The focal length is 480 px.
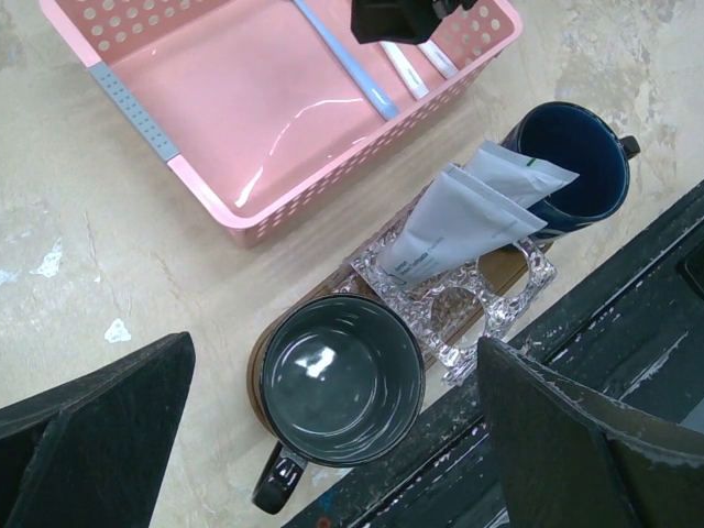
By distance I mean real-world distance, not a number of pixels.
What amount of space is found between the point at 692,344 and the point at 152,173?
49.6cm

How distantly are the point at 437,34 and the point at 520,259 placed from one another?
26.0 centimetres

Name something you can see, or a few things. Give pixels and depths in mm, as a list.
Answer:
- blue mug [578,161]: 356 mm
- dark grey mug [342,380]: 331 mm

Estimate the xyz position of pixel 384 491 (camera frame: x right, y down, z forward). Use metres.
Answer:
(0.024, 0.171, 0.355)

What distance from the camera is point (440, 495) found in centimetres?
35.7

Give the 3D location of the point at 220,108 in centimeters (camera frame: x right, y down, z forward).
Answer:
(-11.0, -13.0, 39.8)

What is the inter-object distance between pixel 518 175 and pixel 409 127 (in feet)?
0.63

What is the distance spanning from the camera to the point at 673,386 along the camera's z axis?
1.359ft

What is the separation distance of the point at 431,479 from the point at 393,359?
131 millimetres

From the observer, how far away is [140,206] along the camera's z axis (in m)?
0.37

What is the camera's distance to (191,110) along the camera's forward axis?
15.42 inches

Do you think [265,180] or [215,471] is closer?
[215,471]

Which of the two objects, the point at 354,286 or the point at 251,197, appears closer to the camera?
the point at 354,286

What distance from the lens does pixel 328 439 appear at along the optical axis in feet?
0.99

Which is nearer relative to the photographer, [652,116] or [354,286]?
[354,286]

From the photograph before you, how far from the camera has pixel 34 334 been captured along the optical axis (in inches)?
12.98

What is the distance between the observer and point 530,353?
40.6 cm

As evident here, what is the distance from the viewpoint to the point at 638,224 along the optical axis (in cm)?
45.9
